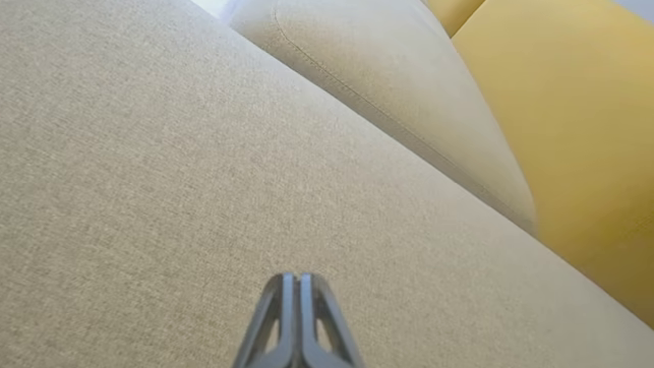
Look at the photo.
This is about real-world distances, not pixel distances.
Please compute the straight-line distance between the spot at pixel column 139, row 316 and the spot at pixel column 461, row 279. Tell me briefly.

approx 24 centimeters

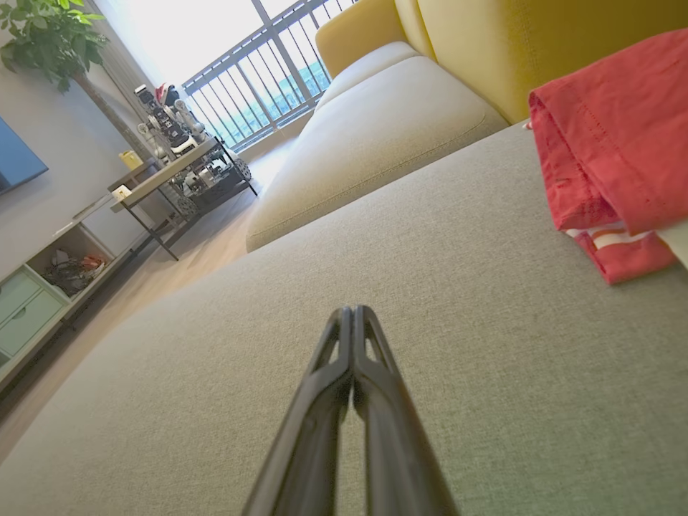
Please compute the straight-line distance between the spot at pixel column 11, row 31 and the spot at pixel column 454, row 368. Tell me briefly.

approx 393 centimeters

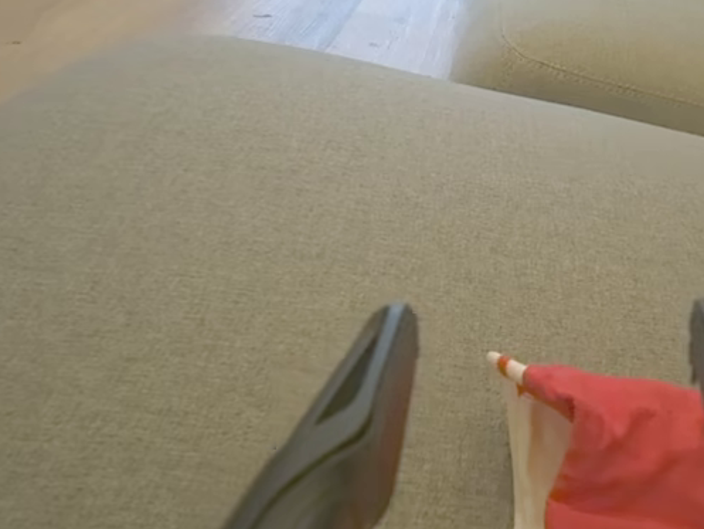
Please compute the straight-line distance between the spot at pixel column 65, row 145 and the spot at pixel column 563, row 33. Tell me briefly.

approx 48 centimeters

